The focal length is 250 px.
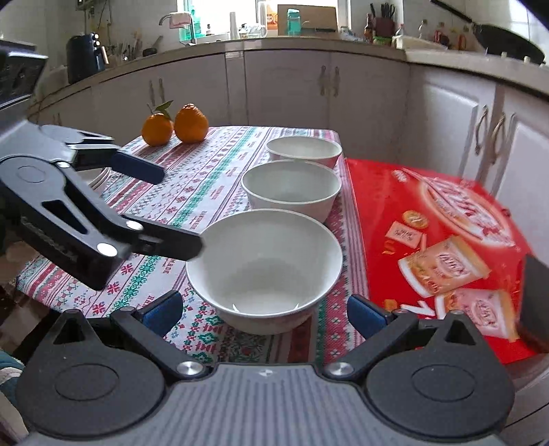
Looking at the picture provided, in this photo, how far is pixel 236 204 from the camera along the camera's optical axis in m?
0.333

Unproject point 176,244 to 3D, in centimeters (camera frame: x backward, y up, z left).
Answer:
(-13.5, -0.5, 4.9)

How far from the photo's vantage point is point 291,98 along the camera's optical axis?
1.033 meters

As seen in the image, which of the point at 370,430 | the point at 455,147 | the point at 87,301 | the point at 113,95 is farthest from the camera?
the point at 113,95

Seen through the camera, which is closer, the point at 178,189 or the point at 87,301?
the point at 87,301

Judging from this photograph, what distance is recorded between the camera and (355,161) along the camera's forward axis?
0.463 metres

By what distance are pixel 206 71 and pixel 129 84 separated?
44.1cm

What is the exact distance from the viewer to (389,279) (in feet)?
0.788

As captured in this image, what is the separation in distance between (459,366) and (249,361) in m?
0.145

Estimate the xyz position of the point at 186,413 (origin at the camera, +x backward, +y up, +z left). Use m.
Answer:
(-0.041, -0.036, 0.016)

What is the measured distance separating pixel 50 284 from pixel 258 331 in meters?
0.256

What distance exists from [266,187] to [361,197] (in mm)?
151

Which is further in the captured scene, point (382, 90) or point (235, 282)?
point (382, 90)

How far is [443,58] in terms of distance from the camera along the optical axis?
19.67 inches

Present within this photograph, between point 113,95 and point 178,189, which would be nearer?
point 178,189

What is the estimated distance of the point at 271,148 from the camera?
372mm

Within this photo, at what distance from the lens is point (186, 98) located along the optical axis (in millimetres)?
1074

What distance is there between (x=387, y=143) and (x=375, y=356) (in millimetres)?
1268

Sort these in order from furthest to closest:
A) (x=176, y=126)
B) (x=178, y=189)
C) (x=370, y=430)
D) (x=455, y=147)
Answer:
(x=455, y=147) → (x=176, y=126) → (x=178, y=189) → (x=370, y=430)

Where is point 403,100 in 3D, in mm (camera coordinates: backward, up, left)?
(-937, 624, -634)

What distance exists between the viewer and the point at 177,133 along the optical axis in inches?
20.76

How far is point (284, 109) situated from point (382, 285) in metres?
1.046

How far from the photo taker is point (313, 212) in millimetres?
241
